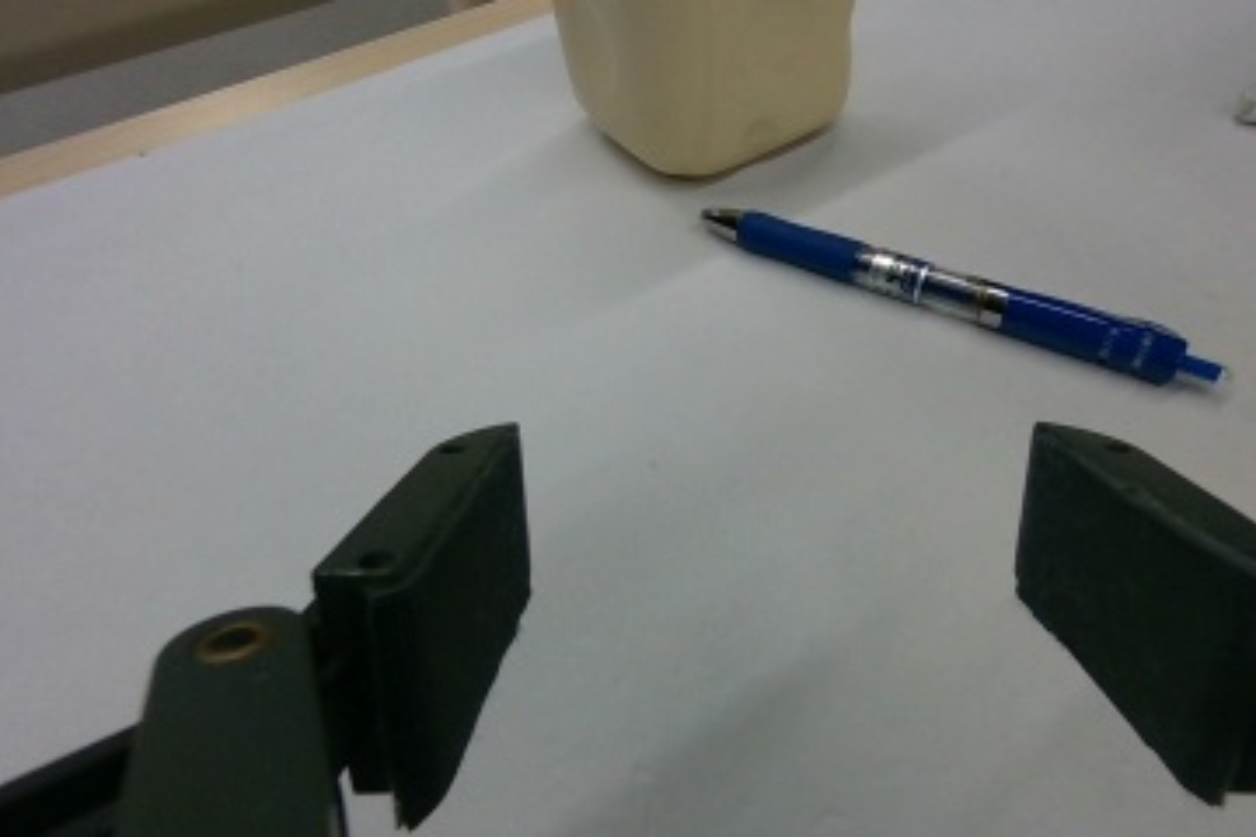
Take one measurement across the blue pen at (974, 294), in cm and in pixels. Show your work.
Physical span ≈ 14.8 cm
Endpoints: (708, 209), (1222, 375)
Apparent span = √((1222 - 708)² + (375 - 209)²) = 540 px
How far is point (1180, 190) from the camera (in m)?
0.243
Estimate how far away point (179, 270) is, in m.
0.253
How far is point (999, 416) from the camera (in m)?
0.187
